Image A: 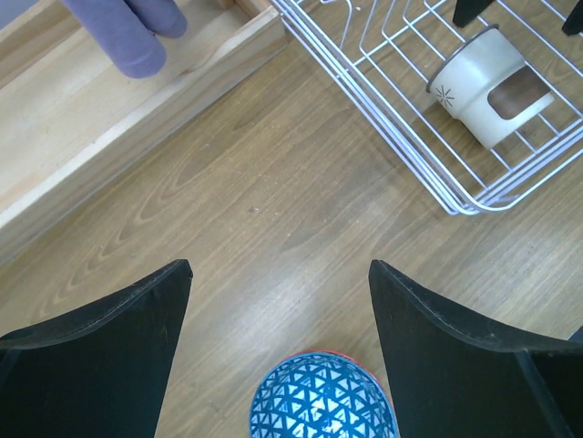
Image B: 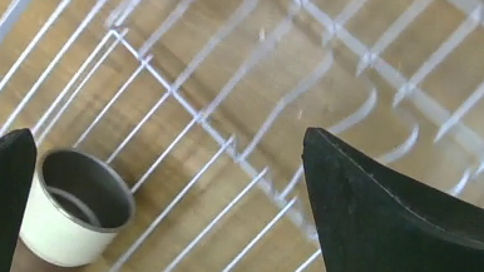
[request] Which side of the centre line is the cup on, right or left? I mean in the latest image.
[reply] left
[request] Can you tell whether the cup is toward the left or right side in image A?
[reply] right
